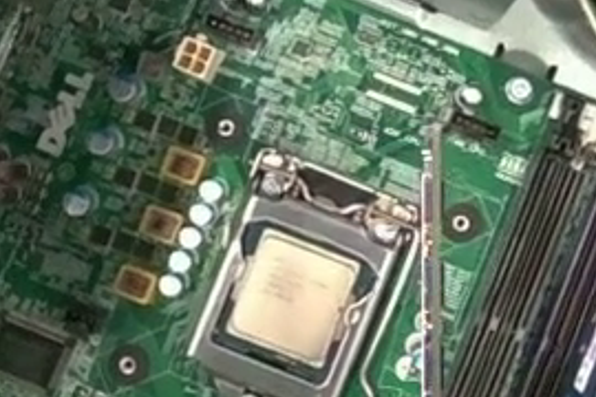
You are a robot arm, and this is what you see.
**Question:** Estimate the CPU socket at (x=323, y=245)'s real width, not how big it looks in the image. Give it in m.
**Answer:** Approximately 0.048 m.

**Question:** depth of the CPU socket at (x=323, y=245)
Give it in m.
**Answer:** Approximately 0.253 m.

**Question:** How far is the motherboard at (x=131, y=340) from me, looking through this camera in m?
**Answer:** Approximately 0.256 m.

